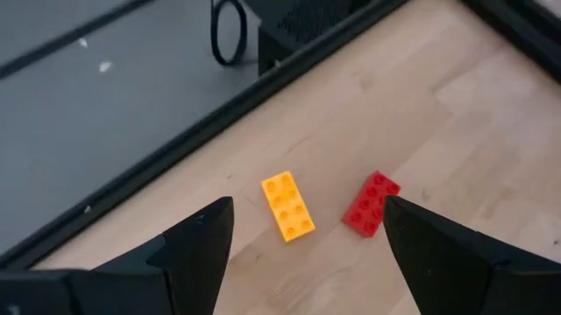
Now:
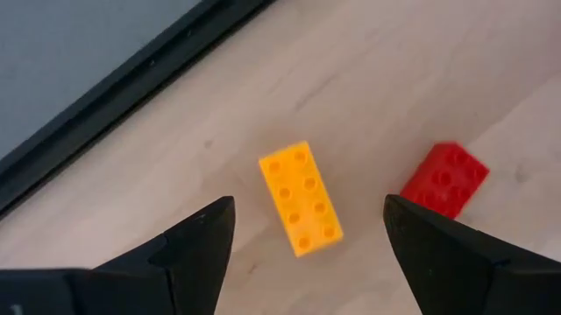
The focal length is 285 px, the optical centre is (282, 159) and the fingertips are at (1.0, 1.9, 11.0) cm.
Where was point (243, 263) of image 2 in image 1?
[250, 255]
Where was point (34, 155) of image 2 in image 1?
[118, 186]
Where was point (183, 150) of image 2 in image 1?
[213, 182]
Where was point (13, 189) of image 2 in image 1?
[97, 209]
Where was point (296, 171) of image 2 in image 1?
[283, 187]
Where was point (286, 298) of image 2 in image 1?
[280, 278]
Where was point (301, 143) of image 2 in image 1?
[286, 172]
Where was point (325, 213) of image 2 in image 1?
[302, 212]
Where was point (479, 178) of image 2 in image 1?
[394, 191]
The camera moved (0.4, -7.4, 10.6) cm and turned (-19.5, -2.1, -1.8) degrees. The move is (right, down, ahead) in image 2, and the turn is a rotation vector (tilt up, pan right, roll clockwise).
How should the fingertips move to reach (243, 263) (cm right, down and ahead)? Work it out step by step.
Match in image 1: (250, 255)
Lens distortion: small
Without the rotation = (250, 255) rotated by (19.5, 2.1, 1.8) degrees = (261, 154)
Shift in y = 154 - 263 = -109 px
Pixels from centre = 154 - 159 = -5 px
Depth = (focal length * move down - pixels from centre * move ahead) / shift = (285 * (-7.4) - (-5) * 10.6) / (-109) = (-2109 - (-53)) / (-109) = -2056 / (-109) = 18.9 cm
Right of the camera = (x - centre x) * depth / focal length = (243 - 282) * 18.9 / 285 = -2.6 cm
Down from the camera = (y - centre y) * depth / focal length = (263 - 159) * 18.9 / 285 = 6.9 cm
From the fingertips = (right, down, depth) - fingertips = (-2.6, 6.9, 18.9) - (1.0, 1.9, 11.0) = (-3.6, 5.0, 7.9) cm
Between the fingers? no
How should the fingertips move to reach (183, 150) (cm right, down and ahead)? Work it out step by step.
Match in image 1: (213, 182)
Lens distortion: small
Without the rotation = (213, 182) rotated by (19.5, 2.1, 1.8) degrees = (223, 81)
Shift in y = 81 - 150 = -69 px
Pixels from centre = 81 - 159 = -78 px
Depth = (focal length * move down - pixels from centre * move ahead) / shift = (285 * (-7.4) - (-78) * 10.6) / (-69) = (-2109 - (-826.8)) / (-69) = -1282.2 / (-69) = 18.6 cm
Right of the camera = (x - centre x) * depth / focal length = (183 - 282) * 18.6 / 285 = -6.5 cm
Down from the camera = (y - centre y) * depth / focal length = (150 - 159) * 18.6 / 285 = -0.6 cm
From the fingertips = (right, down, depth) - fingertips = (-6.5, -0.6, 18.6) - (1.0, 1.9, 11.0) = (-7.5, -2.5, 7.6) cm
Between the fingers? no
